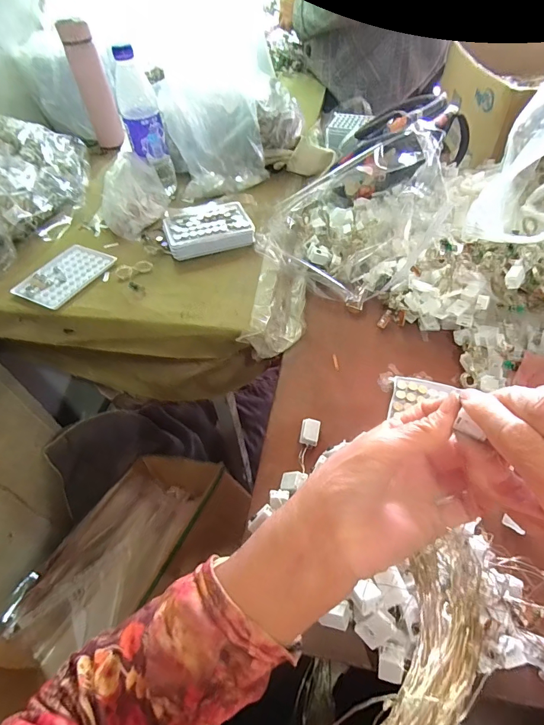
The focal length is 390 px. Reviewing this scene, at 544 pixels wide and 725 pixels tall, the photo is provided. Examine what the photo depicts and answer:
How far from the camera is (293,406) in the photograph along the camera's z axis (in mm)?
463

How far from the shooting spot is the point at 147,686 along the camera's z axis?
213 mm

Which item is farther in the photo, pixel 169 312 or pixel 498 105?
pixel 498 105

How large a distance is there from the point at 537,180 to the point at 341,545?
1.993 feet

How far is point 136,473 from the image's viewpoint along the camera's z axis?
854 millimetres

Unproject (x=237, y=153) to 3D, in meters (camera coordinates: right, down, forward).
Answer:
(-0.067, -0.403, 0.751)

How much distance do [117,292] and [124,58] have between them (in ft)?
1.30

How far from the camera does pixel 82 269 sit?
24.29 inches

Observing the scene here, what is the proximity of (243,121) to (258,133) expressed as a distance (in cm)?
3.5

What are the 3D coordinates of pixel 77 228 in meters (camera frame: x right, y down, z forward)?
(-0.358, -0.246, 0.720)

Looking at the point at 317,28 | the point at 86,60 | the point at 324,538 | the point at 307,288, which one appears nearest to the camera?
the point at 324,538

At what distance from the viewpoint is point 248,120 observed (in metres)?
0.72

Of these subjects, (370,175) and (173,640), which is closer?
(173,640)

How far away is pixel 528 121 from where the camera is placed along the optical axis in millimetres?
573

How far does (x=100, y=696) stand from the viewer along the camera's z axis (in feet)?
0.73

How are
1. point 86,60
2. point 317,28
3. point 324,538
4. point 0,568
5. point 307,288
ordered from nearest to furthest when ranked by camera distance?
point 324,538, point 307,288, point 0,568, point 86,60, point 317,28

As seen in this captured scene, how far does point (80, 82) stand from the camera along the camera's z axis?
0.91 m

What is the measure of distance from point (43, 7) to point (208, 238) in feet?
3.23

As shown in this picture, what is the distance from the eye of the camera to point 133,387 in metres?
0.68

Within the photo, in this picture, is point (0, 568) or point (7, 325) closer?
point (7, 325)

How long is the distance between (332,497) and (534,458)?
0.313 feet

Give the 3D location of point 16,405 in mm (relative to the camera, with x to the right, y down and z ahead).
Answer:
(-454, 76, 694)

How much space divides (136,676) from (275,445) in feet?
0.81
